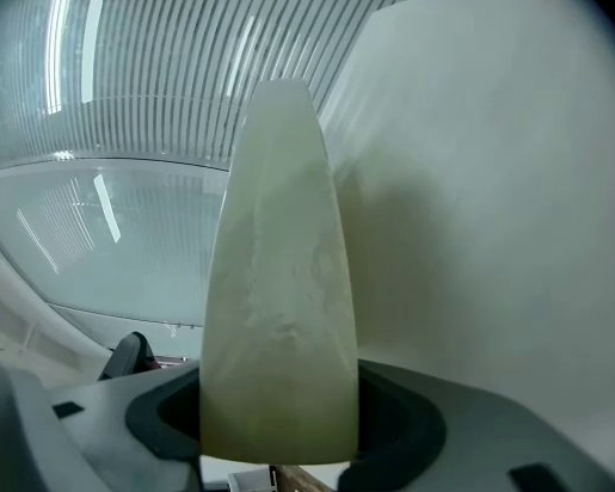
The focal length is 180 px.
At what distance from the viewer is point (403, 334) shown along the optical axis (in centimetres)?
12.5

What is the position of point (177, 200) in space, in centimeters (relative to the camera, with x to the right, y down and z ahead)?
(-37.0, -14.2, 43.8)

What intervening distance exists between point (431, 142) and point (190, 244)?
670mm

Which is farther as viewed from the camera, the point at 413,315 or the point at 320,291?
the point at 413,315

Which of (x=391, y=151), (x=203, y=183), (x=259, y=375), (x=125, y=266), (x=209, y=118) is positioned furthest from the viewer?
(x=125, y=266)

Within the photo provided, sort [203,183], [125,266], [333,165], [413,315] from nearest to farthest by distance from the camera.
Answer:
1. [413,315]
2. [333,165]
3. [203,183]
4. [125,266]

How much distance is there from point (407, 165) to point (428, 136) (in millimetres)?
30

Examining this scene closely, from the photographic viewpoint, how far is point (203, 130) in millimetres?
341

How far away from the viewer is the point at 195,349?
1290 millimetres

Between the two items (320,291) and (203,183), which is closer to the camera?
(320,291)

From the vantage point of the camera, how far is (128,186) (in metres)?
0.357

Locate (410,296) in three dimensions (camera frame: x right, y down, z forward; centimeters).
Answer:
(8.0, 3.7, 12.8)

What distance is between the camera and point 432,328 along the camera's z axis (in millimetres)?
105

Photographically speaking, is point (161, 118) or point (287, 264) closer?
point (287, 264)

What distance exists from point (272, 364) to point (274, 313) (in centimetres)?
2.2

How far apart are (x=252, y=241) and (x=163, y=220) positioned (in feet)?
1.869

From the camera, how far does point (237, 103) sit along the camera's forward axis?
0.322 meters

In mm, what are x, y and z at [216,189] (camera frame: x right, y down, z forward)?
(-248, -163, 457)

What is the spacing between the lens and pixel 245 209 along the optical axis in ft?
0.314

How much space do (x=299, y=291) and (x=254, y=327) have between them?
1.00 inches

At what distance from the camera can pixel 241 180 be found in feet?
0.337

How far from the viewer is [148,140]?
30.6cm

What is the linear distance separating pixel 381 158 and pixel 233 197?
15.6cm
